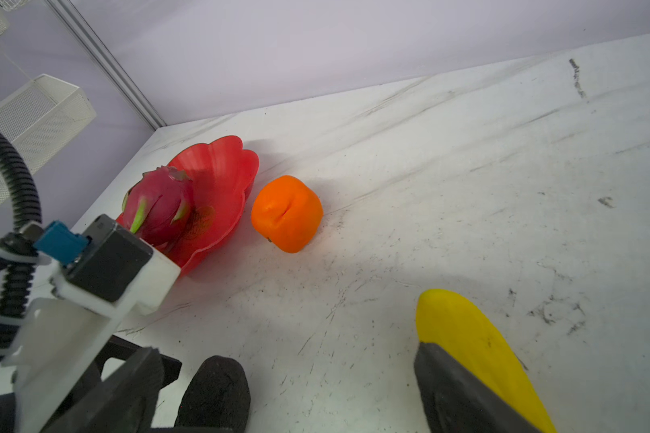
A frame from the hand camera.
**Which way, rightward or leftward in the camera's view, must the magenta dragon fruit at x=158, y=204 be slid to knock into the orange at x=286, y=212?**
rightward

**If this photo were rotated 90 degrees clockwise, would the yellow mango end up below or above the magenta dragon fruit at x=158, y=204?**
below

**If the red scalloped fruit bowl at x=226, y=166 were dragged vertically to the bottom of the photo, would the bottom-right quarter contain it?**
no

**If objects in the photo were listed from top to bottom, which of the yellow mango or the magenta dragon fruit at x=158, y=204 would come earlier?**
the magenta dragon fruit

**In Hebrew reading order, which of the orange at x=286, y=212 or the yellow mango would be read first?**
the yellow mango

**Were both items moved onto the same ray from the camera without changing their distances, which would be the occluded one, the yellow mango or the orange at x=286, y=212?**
the orange

